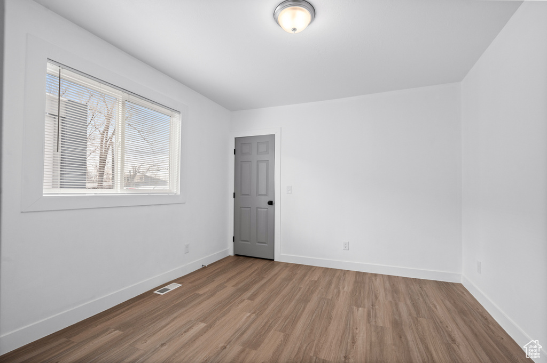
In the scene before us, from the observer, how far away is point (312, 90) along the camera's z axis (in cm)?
379

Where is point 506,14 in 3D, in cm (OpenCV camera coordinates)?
(187, -135, 221)

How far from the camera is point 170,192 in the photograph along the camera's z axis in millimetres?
3504

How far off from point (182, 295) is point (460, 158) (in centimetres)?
371

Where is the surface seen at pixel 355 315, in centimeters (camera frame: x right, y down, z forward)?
(77, 126, 259)

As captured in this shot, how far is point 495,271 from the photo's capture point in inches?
101

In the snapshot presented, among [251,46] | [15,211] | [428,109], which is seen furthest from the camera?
[428,109]

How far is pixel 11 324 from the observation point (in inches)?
78.6

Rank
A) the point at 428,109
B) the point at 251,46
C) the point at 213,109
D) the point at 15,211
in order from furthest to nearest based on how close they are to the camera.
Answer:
the point at 213,109
the point at 428,109
the point at 251,46
the point at 15,211

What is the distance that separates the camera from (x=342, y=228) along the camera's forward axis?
3986mm

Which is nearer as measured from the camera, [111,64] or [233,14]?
[233,14]

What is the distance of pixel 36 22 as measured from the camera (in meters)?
2.14

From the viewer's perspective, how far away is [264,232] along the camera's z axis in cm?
447

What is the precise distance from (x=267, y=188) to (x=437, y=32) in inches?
115

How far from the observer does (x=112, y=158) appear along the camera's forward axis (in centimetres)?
275

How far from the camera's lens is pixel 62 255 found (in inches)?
90.4

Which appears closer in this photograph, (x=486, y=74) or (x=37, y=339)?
(x=37, y=339)

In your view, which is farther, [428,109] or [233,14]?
[428,109]

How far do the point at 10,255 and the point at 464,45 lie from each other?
4218 mm

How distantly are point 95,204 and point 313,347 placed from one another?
2257 millimetres

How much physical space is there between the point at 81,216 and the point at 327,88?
3.14m

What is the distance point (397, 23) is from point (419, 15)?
164 millimetres

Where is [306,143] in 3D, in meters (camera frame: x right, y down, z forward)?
(0.52, -0.60, 4.27)
